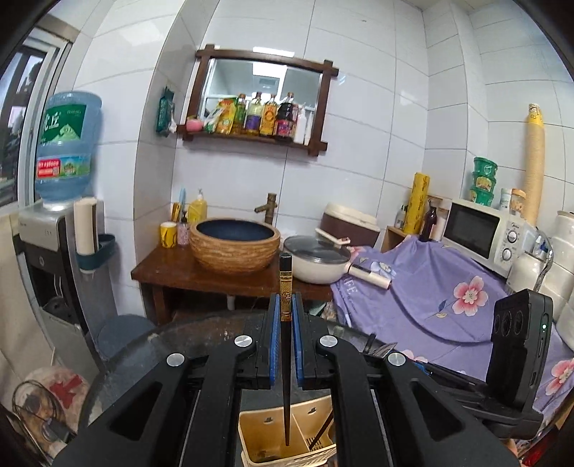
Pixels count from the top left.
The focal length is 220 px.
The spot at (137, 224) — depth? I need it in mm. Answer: I'd say 732 mm.
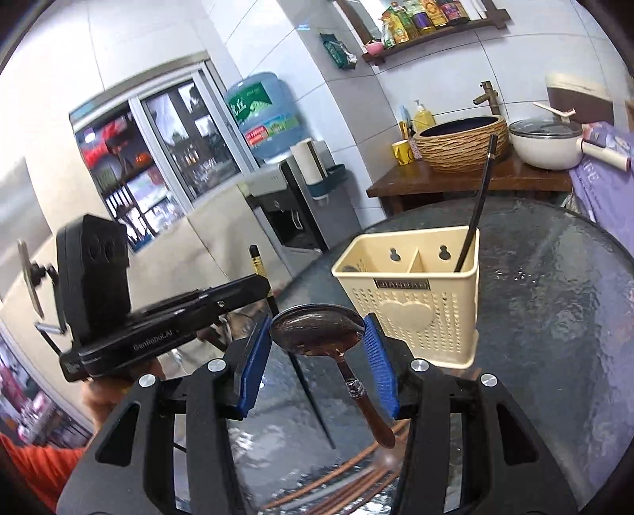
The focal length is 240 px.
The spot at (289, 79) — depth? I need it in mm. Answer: I'd say 895 mm.
